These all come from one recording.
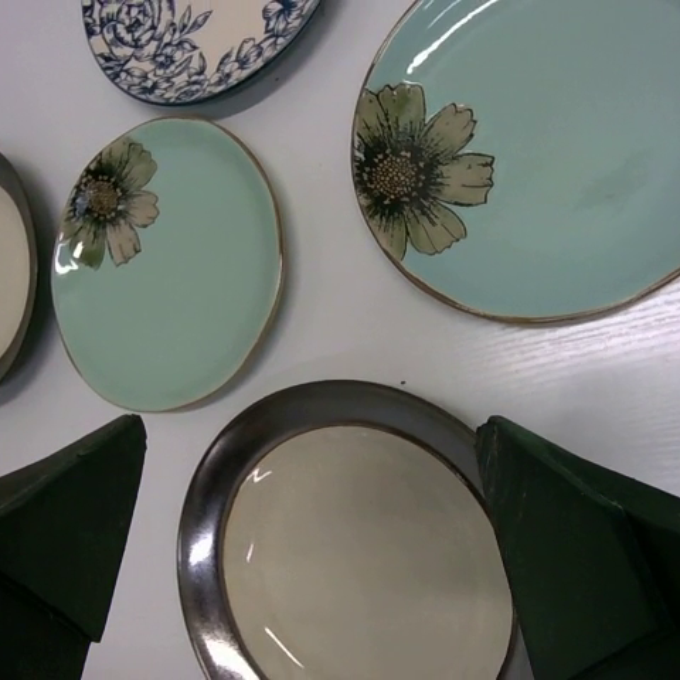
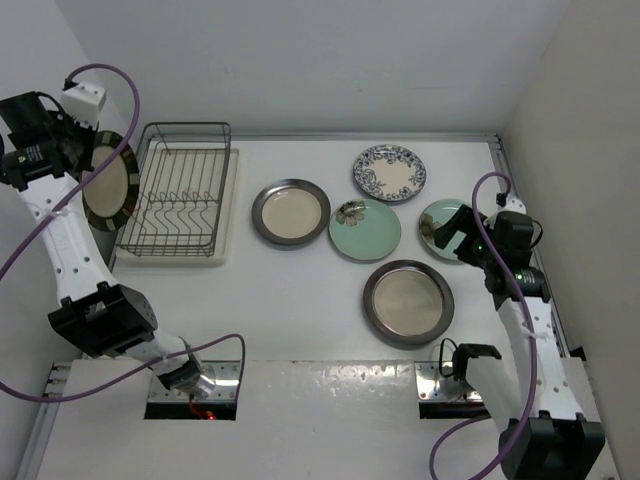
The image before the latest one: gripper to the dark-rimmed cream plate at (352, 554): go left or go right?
right

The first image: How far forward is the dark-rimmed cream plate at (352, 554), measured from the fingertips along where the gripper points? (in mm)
39

